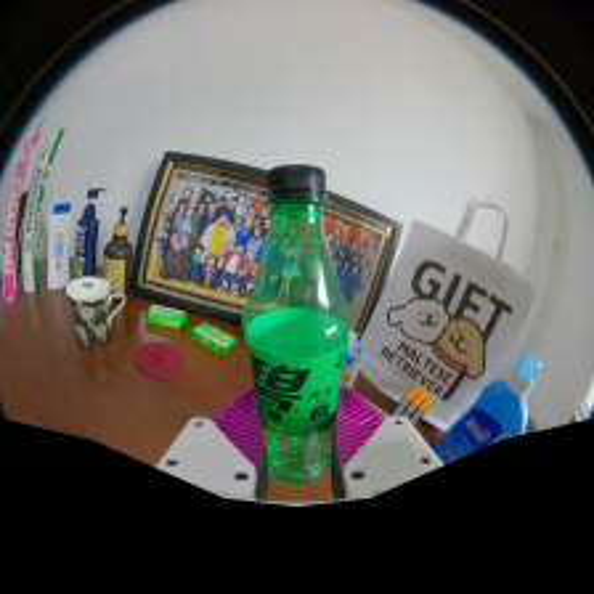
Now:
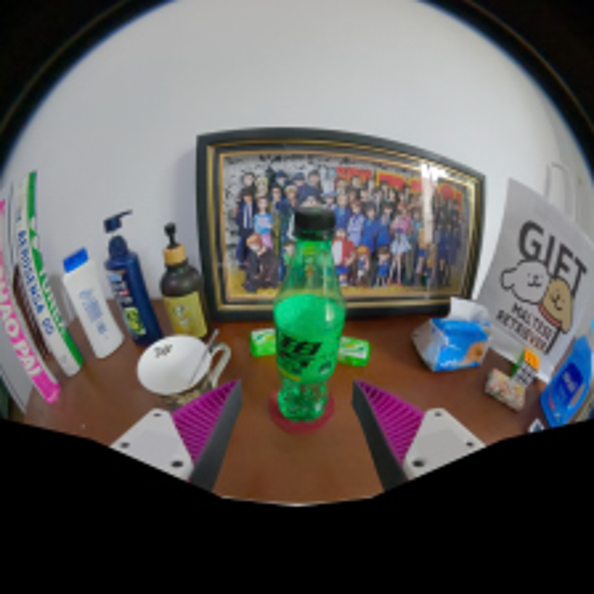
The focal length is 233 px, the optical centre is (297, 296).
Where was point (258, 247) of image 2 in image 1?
[177, 244]
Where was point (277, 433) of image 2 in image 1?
[132, 370]
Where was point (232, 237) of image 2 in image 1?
[163, 232]
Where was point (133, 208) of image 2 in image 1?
[109, 188]
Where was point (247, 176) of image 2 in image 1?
[188, 190]
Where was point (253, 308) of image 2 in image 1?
[162, 292]
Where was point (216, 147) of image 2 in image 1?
[174, 163]
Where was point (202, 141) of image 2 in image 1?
[167, 156]
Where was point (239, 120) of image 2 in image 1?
[200, 147]
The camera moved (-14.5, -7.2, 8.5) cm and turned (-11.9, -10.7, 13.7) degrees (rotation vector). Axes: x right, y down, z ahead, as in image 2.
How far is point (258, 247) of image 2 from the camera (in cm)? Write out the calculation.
Same point in image 1: (177, 244)
Lens distortion: too large to triangulate
Estimated depth ≈ 40.2 cm
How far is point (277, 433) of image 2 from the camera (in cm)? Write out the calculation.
Same point in image 1: (132, 370)
Lens distortion: too large to triangulate
Estimated depth ≈ 25.6 cm
